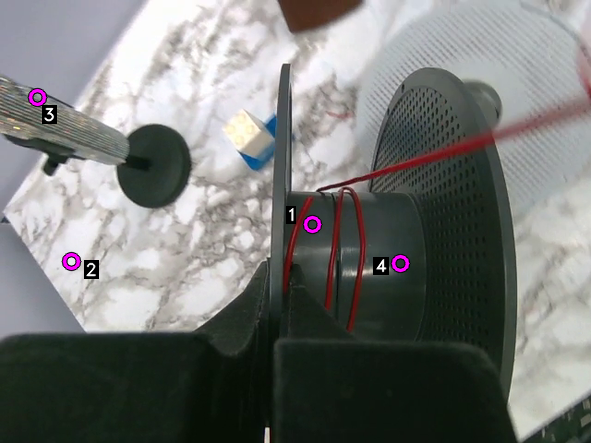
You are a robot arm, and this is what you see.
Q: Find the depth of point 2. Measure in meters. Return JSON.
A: {"answer_m": 0.550}
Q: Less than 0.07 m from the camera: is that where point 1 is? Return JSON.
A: {"answer": false}
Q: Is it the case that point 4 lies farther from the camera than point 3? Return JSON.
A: {"answer": false}
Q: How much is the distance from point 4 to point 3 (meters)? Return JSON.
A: {"answer_m": 0.285}
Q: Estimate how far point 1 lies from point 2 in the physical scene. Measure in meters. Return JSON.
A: {"answer_m": 0.527}
